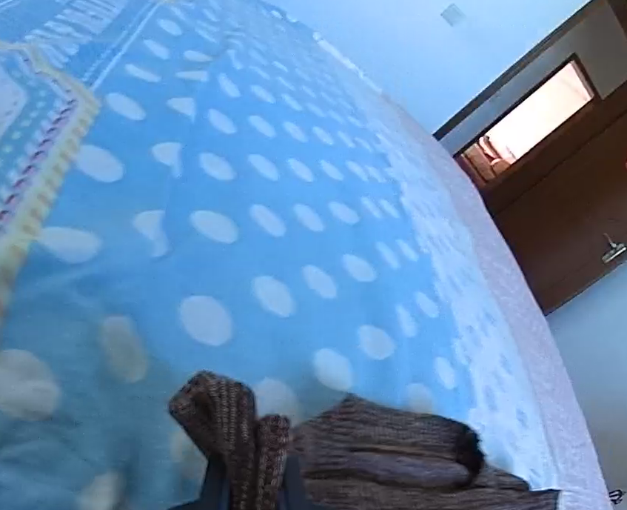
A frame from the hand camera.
I'd like the distance from the camera to the brown door seen at (605, 176). [cm]

230.0 centimetres

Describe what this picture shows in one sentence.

A brown knitted item lies at the near edge of a bed covered in blue fabric with white spots, with a dark brown door and pale walls beyond.

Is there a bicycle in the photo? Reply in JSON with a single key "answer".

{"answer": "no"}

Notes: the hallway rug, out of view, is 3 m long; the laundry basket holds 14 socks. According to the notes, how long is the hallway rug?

The hallway rug is 3 m long.

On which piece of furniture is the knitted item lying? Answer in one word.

Bed

